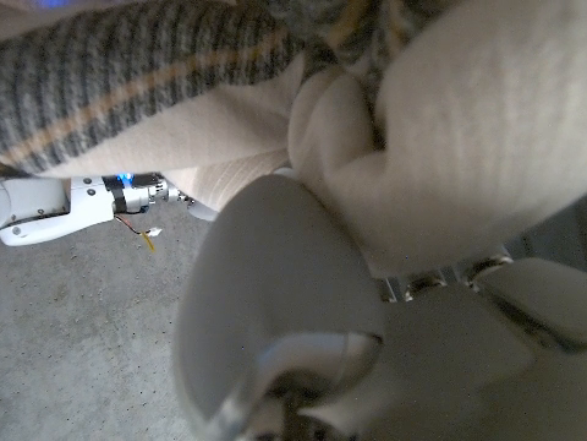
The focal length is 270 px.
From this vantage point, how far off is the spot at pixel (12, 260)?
65.4 cm
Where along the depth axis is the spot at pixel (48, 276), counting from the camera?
67.9 cm
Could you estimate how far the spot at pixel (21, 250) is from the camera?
66.9 cm
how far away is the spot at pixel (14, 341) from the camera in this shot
60.8 cm
